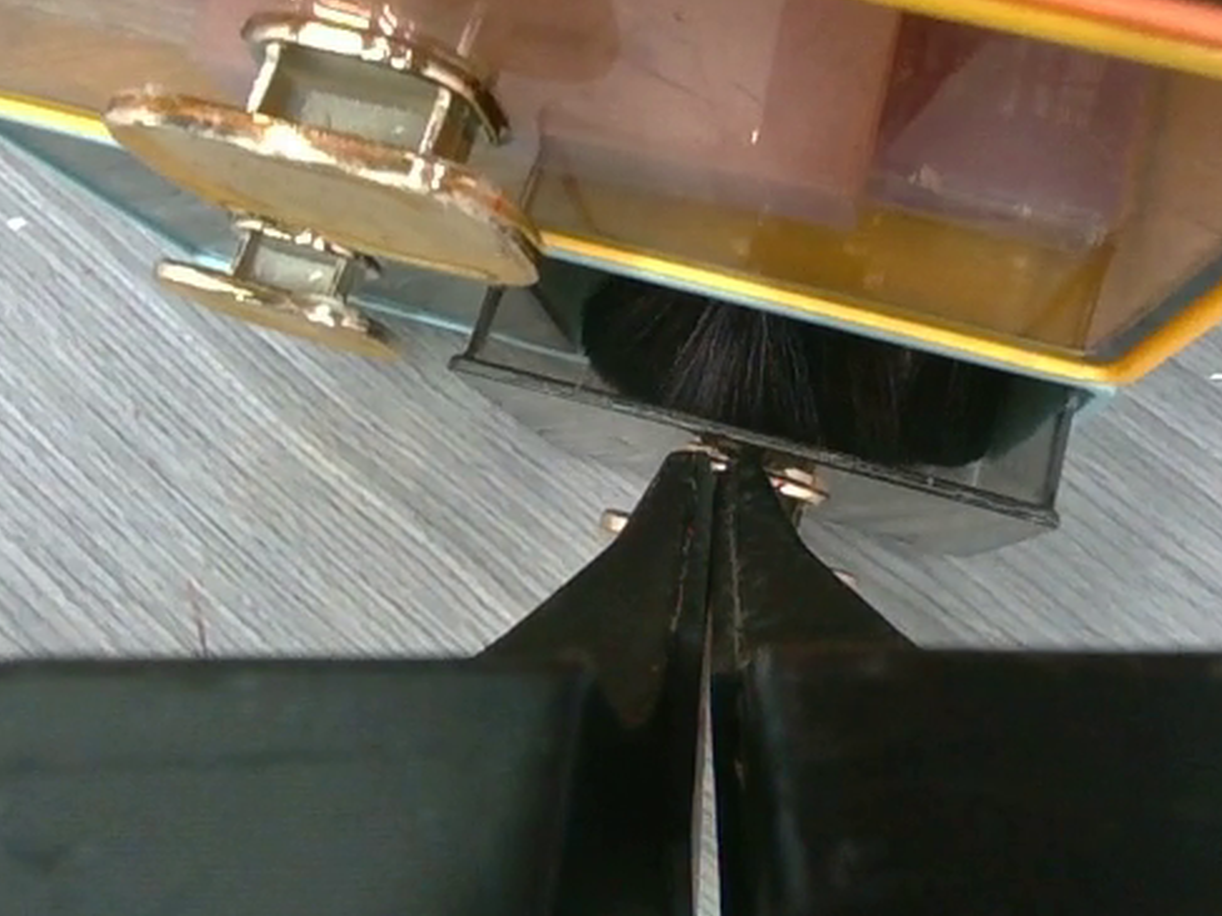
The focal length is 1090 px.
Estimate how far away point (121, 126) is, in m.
0.093
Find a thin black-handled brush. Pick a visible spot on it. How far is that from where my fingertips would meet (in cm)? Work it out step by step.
Where the fingertips would meet: pixel (707, 482), depth ≈ 14.9 cm
Thin black-handled brush: pixel (761, 372), depth ≈ 15.4 cm
Ahead = object depth - fingertip depth = 15.4 - 14.9 = 0.5 cm
Right of the fingertips ≈ 0.8 cm
Down from the fingertips ≈ -1.5 cm
Total distance = √(ahead² + right² + down²) = √(0.5² + 0.8² + (-1.5)²) = 1.8 cm
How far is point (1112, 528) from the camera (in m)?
0.200
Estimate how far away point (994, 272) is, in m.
0.112
